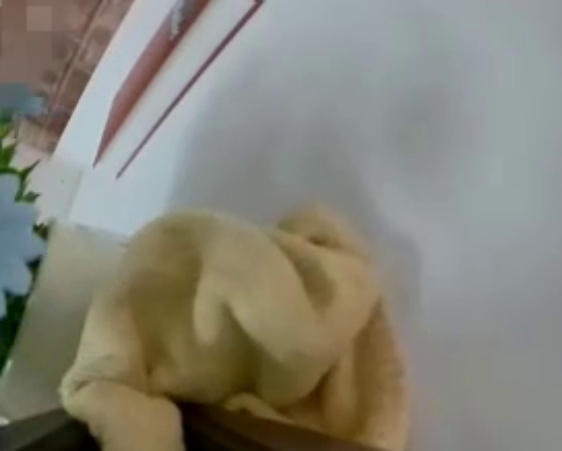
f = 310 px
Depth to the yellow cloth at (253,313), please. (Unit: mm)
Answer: 97 millimeters.
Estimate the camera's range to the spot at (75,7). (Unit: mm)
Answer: 401 millimeters.
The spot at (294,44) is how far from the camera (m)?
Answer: 0.189 meters.
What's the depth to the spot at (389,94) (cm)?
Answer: 12.9 centimeters.
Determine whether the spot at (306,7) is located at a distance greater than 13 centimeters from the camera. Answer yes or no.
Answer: Yes.
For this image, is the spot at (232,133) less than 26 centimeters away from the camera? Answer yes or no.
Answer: Yes.
